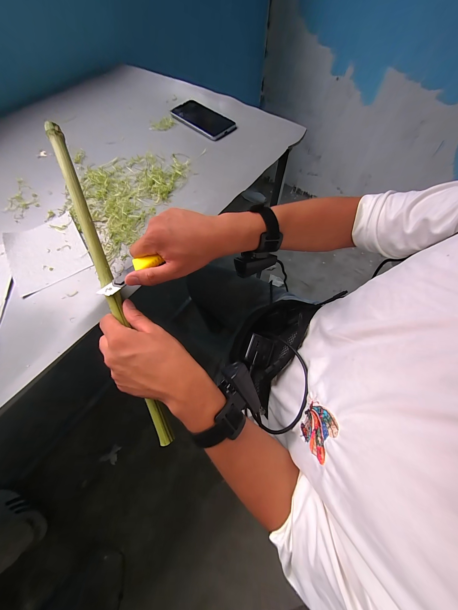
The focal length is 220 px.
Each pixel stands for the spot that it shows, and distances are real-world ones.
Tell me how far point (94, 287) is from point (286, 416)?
338 mm

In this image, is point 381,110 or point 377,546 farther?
point 381,110

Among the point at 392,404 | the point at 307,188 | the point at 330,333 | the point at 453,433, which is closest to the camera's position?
the point at 453,433

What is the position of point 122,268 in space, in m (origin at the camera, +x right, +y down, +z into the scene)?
(-0.158, -0.054, 0.321)

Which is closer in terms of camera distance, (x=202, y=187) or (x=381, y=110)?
(x=202, y=187)

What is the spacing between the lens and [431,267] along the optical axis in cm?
21.0

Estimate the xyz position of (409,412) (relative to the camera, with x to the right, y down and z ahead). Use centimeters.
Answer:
(13.0, 7.8, 15.6)

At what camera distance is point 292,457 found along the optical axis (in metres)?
0.285

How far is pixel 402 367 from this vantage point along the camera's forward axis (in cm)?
18.1

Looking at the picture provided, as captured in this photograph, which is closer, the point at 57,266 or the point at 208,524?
the point at 57,266

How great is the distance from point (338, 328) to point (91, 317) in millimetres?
333

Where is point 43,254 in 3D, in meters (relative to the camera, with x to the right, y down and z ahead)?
(-0.298, -0.081, 0.347)

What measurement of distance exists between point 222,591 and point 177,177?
1173 millimetres

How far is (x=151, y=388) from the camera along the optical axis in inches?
9.41

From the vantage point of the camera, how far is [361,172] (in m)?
1.276

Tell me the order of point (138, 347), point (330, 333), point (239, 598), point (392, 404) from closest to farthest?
point (392, 404), point (138, 347), point (330, 333), point (239, 598)

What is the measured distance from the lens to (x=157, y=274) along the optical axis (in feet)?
0.912

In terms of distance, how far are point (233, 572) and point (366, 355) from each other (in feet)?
3.164

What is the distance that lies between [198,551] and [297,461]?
815 mm

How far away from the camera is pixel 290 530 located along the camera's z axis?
0.237 m

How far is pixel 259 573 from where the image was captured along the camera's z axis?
71.1 centimetres

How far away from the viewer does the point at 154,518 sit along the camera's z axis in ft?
2.578

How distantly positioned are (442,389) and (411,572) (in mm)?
107
